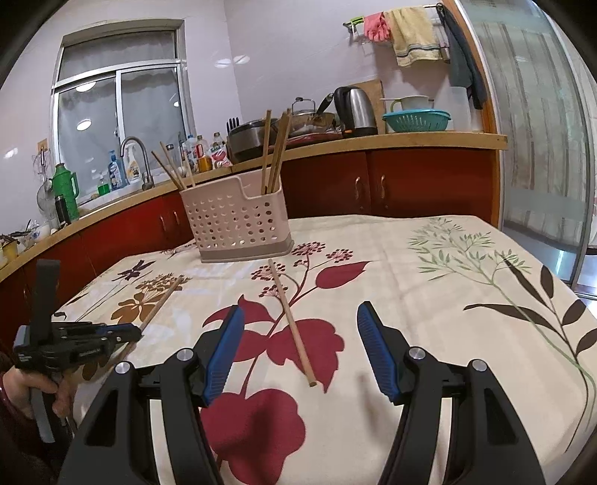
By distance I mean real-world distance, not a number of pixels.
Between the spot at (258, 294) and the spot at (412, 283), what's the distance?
19.0 centimetres
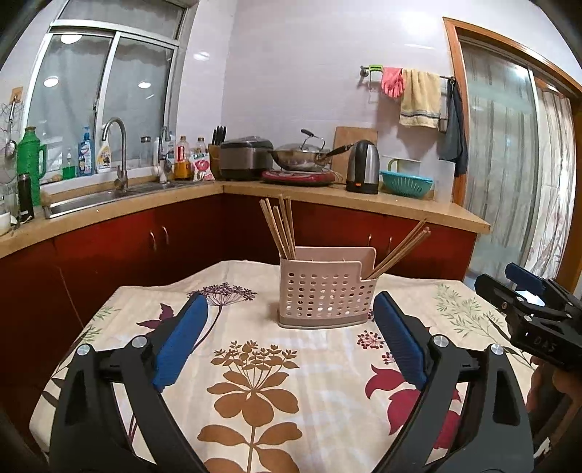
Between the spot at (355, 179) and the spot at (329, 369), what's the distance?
75.9 centimetres
